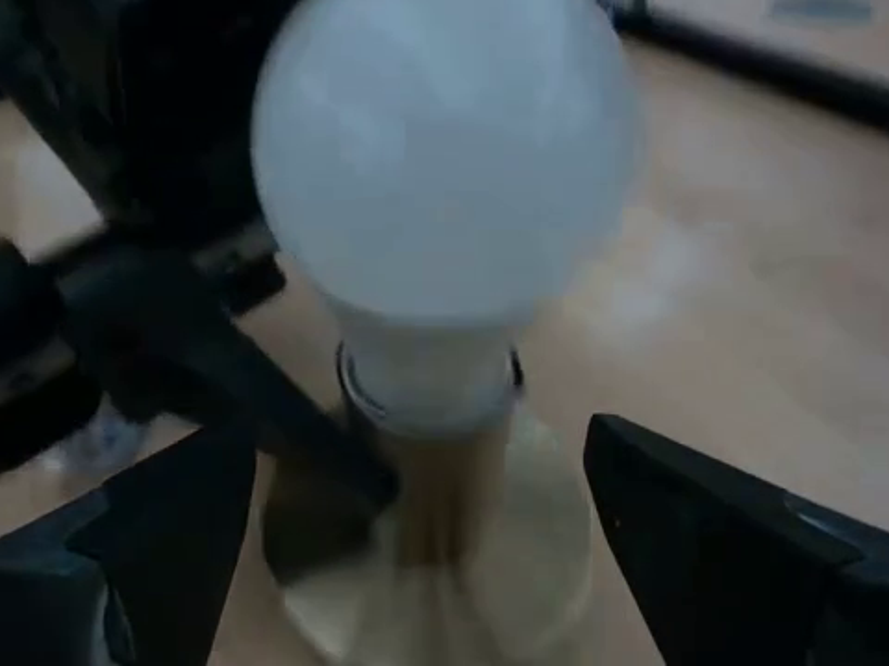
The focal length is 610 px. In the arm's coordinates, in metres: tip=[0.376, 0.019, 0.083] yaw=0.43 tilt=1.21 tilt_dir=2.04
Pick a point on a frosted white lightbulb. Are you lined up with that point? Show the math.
Frosted white lightbulb: at (443, 113)
Spot straight below the gripper: (428, 628)
Gap right in the picture ≈ 0.006 m
Gap up in the picture ≈ 0.011 m
Picture right, in the arm's axes = (cos(yaw), sin(yaw)) = (cos(0.43), sin(0.43)) = (0.909, 0.417)
Picture up, in the arm's axes = (-sin(yaw), cos(yaw)) = (-0.417, 0.909)
Move = gap right × picture right + gap up × picture up = 0.006 × (0.909, 0.417) + 0.011 × (-0.417, 0.909) = (0.001, 0.013) m
Target = tip + move = (0.376, 0.019) + (0.001, 0.013) = (0.377, 0.032) m
Length of the move = √(0.001² + 0.013²) = 0.013 m
Lined up (within 0.02 m)? 0.013 < 0.02, so yes
